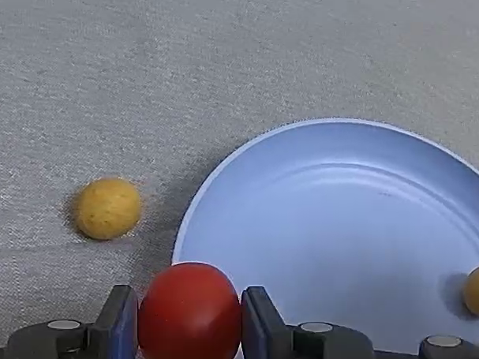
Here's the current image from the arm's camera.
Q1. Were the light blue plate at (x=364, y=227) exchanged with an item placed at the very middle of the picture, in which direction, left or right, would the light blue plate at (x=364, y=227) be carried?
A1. Left.

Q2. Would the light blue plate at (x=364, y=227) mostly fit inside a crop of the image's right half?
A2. Yes.

